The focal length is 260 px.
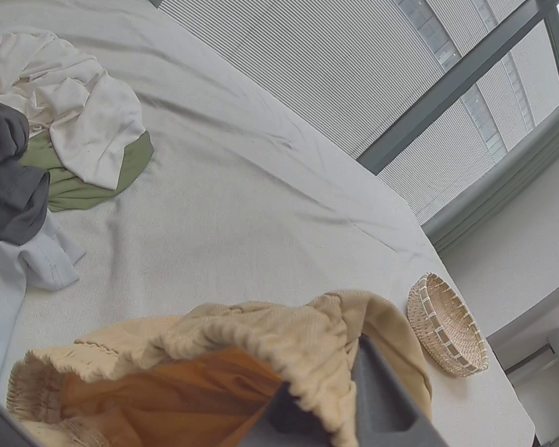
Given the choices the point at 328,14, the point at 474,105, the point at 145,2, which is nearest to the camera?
the point at 145,2

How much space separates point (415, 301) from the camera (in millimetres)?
490

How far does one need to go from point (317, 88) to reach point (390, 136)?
0.505m

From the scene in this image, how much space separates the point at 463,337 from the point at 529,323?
1.850m

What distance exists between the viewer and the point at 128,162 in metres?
0.307

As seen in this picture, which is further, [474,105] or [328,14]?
[474,105]

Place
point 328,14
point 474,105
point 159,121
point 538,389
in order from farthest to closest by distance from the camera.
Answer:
point 538,389, point 474,105, point 328,14, point 159,121

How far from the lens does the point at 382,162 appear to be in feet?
4.363

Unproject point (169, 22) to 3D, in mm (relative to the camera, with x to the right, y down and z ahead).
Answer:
(-428, -688, 733)

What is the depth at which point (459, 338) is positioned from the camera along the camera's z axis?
1.770 feet

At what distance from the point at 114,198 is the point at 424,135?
1.455m

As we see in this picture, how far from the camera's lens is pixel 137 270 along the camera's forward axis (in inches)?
9.74

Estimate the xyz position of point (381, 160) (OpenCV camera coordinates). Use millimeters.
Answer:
(564, -355, 1319)

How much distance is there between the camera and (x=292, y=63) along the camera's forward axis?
104.4 cm

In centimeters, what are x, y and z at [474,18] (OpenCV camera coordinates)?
(98.8, -110.5, 83.9)

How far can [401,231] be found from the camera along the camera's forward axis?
93.5 cm

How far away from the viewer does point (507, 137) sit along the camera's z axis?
1.216 m

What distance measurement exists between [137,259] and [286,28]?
1125 mm

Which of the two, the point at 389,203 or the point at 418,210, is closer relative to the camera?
the point at 389,203

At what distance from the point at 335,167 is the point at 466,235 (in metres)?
1.430

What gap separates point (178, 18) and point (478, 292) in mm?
2417

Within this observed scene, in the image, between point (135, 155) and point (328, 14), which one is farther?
point (328, 14)

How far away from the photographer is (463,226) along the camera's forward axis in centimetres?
156.2
